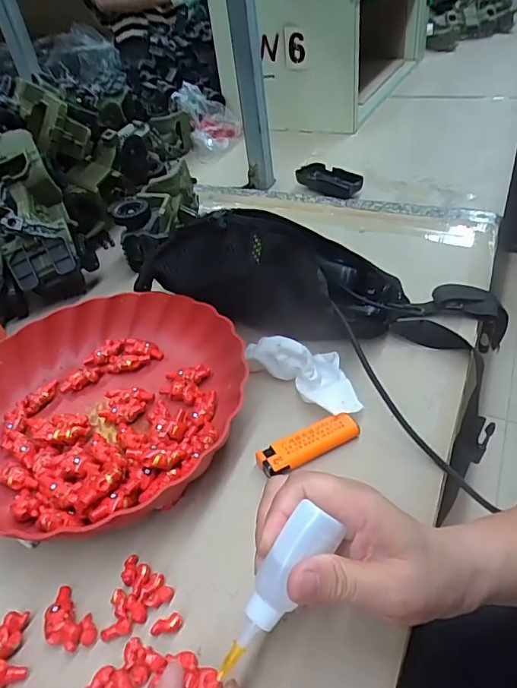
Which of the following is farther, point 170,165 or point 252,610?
point 170,165

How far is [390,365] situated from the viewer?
0.43m

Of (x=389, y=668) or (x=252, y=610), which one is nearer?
(x=252, y=610)

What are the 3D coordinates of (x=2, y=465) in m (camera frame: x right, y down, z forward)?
(-0.207, 0.098, 0.384)

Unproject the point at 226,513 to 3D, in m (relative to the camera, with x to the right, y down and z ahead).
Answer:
(-0.023, 0.120, 0.334)

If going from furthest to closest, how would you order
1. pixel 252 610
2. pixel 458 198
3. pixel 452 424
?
pixel 458 198
pixel 452 424
pixel 252 610

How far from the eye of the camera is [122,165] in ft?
2.12

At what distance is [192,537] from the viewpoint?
32.4 centimetres

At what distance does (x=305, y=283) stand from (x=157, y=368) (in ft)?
0.54

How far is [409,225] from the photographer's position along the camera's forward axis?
63.2 cm

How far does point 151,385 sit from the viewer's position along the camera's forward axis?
45.5 cm

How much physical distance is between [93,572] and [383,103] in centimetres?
107.9

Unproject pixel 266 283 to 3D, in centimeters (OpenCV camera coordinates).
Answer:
(0.7, -5.3, 41.8)

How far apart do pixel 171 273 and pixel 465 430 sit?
0.31 meters

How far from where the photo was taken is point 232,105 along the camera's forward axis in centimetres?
104.6

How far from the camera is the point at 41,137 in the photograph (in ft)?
2.03

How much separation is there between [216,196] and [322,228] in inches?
8.66

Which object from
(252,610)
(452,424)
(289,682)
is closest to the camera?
(252,610)

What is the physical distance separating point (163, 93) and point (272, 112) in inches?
9.48

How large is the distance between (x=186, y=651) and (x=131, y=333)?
0.945 ft

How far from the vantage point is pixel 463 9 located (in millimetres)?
1489

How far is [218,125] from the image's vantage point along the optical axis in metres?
1.01

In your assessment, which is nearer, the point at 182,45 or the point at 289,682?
the point at 289,682
